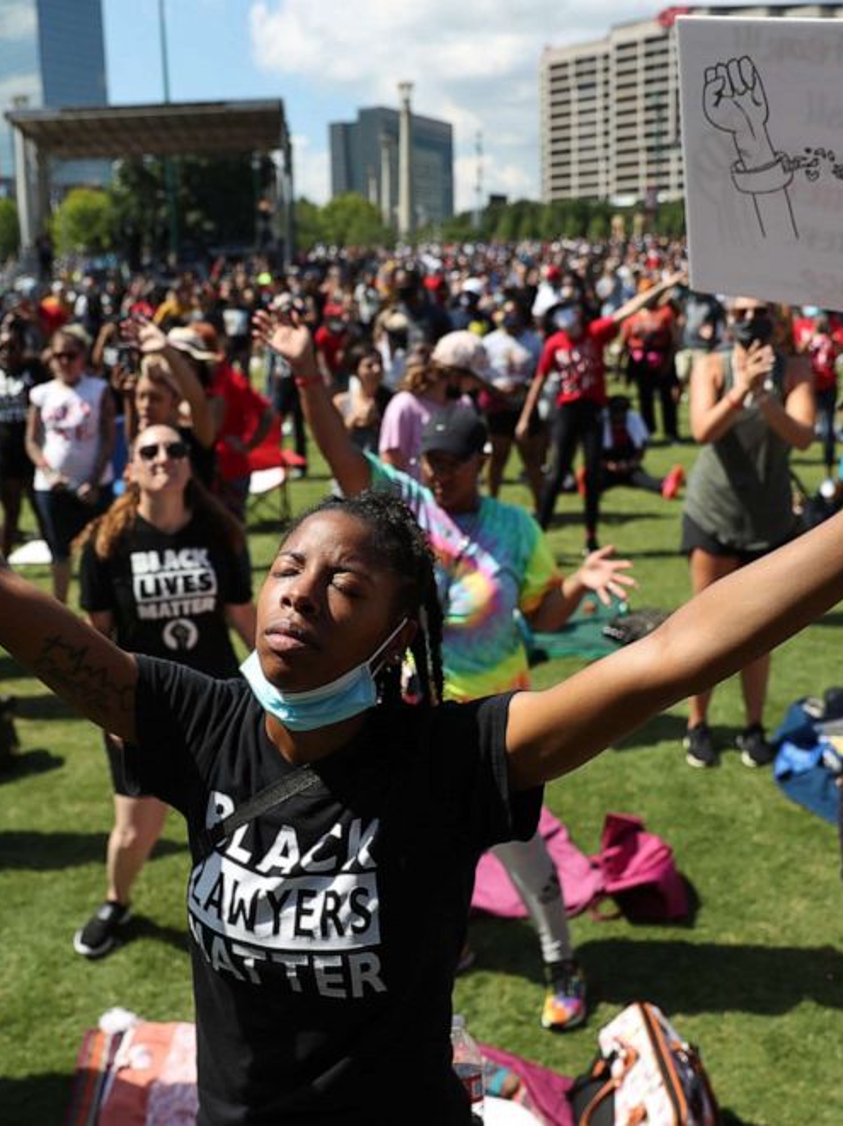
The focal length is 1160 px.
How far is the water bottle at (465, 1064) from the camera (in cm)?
246.9
